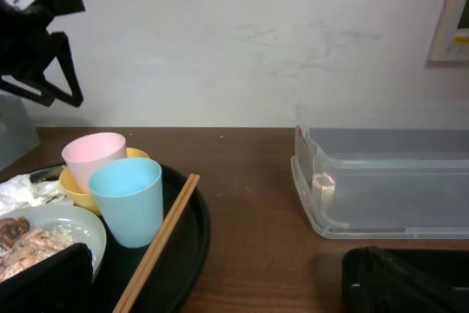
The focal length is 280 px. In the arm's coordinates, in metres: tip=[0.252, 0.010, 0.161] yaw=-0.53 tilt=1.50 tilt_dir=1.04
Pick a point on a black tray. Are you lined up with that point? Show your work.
Black tray: at (168, 288)
Going straight down, the gripper lands: below the image
Gap right in the image: about -0.062 m
Gap up in the image: about 0.114 m
Image right, in the arm's axes = (cos(yaw), sin(yaw)) = (cos(-0.53), sin(-0.53)) = (0.863, -0.506)
Image up, in the arm's axes = (-sin(yaw), cos(yaw)) = (0.506, 0.863)
Move = gap right * image right + gap up * image up = -0.062 * (0.863, -0.506) + 0.114 * (0.506, 0.863) = (0.004, 0.130) m
Target = tip + move = (0.252, 0.010) + (0.004, 0.130) = (0.256, 0.140) m
Length of the move = sqrt(0.004^2 + 0.130^2) = 0.130 m
Lined up (within 0.02 m)? 0.130 >= 0.02, so no
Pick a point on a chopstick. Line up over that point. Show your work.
Chopstick: at (138, 275)
Going straight down, the gripper lands: below the image
Gap right in the image: about -0.090 m
Gap up in the image: about 0.119 m
Image right, in the arm's axes = (cos(yaw), sin(yaw)) = (cos(-0.53), sin(-0.53)) = (0.863, -0.506)
Image up, in the arm's axes = (-sin(yaw), cos(yaw)) = (0.506, 0.863)
Move = gap right * image right + gap up * image up = -0.090 * (0.863, -0.506) + 0.119 * (0.506, 0.863) = (-0.017, 0.148) m
Target = tip + move = (0.252, 0.010) + (-0.017, 0.148) = (0.235, 0.158) m
Length of the move = sqrt((-0.017)^2 + 0.148^2) = 0.149 m
Lined up before moving (within 0.02 m)? 0.149 >= 0.02, so no
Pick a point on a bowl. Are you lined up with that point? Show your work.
Bowl: at (82, 199)
Going straight down, the gripper lands: below the image
Gap right in the image: about -0.184 m
Gap up in the image: about 0.215 m
Image right, in the arm's axes = (cos(yaw), sin(yaw)) = (cos(-0.53), sin(-0.53)) = (0.863, -0.506)
Image up, in the arm's axes = (-sin(yaw), cos(yaw)) = (0.506, 0.863)
Move = gap right * image right + gap up * image up = -0.184 * (0.863, -0.506) + 0.215 * (0.506, 0.863) = (-0.050, 0.279) m
Target = tip + move = (0.252, 0.010) + (-0.050, 0.279) = (0.202, 0.289) m
Length of the move = sqrt((-0.050)^2 + 0.279^2) = 0.283 m
Lined up (within 0.02 m)? 0.283 >= 0.02, so no
